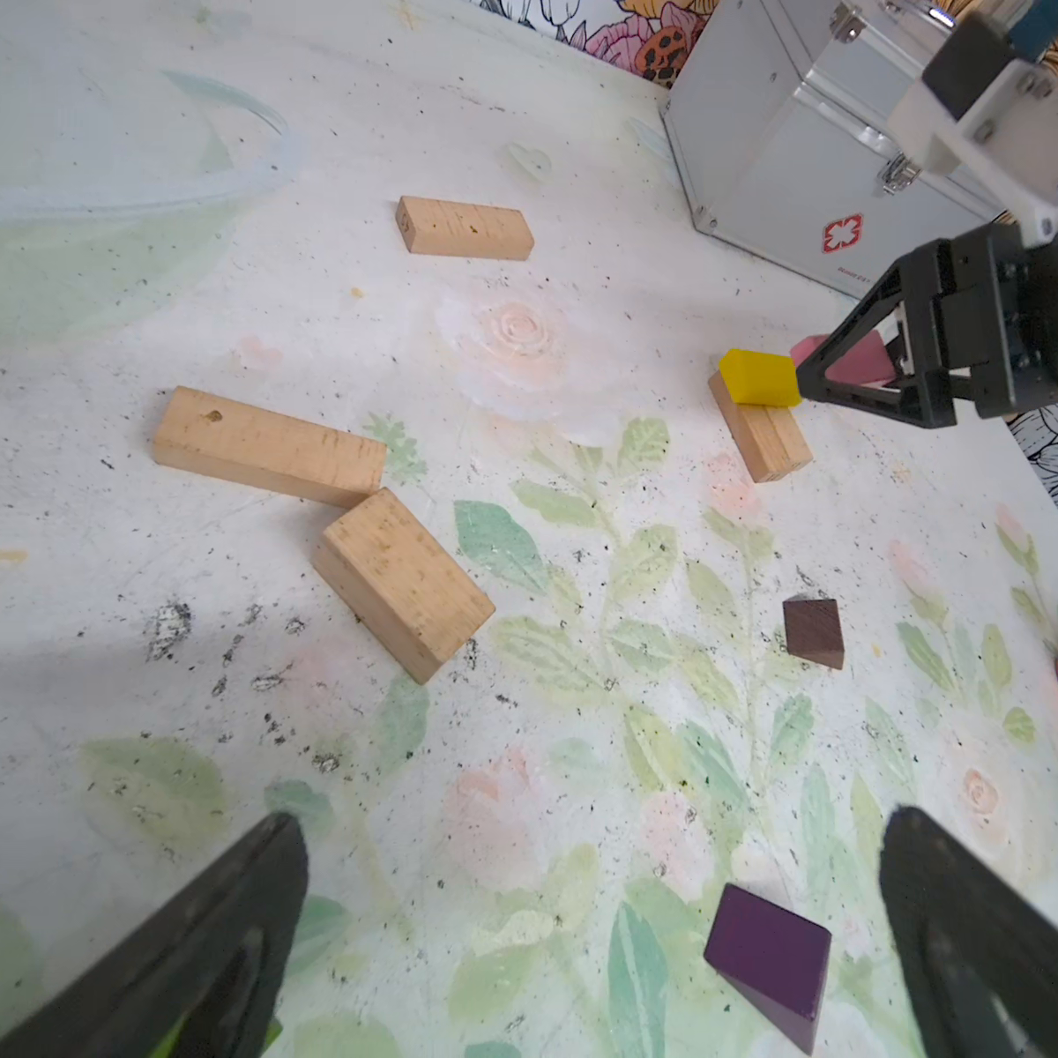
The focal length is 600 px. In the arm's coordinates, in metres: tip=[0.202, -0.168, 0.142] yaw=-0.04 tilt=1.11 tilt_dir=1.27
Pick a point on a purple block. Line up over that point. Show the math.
Purple block: at (769, 949)
Where the gripper would land: (397, 894)
Offset right in the picture: about 0.139 m
Offset up in the picture: about -0.016 m
Picture right, in the arm's axes = (cos(yaw), sin(yaw)) = (cos(-0.04), sin(-0.04)) = (0.999, -0.040)
Picture up, in the arm's axes = (-sin(yaw), cos(yaw)) = (0.040, 0.999)
Move = offset right * picture right + offset up * picture up = 0.139 * (0.999, -0.040) + (-0.016) * (0.040, 0.999) = (0.138, -0.022) m
Goal = tip + move = (0.202, -0.168) + (0.138, -0.022) = (0.340, -0.190) m
Length of the move = sqrt(0.138^2 + (-0.022)^2) = 0.140 m
Lined up already (within 0.02 m)? 0.140 >= 0.02, so no
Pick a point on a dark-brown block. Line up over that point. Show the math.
Dark-brown block: at (809, 614)
Where the gripper would land: (397, 894)
Offset right in the picture: about 0.202 m
Offset up in the picture: about 0.127 m
Picture right, in the arm's axes = (cos(yaw), sin(yaw)) = (cos(-0.04), sin(-0.04)) = (0.999, -0.040)
Picture up, in the arm's axes = (-sin(yaw), cos(yaw)) = (0.040, 0.999)
Move = offset right * picture right + offset up * picture up = 0.202 * (0.999, -0.040) + 0.127 * (0.040, 0.999) = (0.207, 0.119) m
Goal = tip + move = (0.202, -0.168) + (0.207, 0.119) = (0.409, -0.049) m
Length of the move = sqrt(0.207^2 + 0.119^2) = 0.239 m
Lined up already (within 0.02 m)? 0.239 >= 0.02, so no
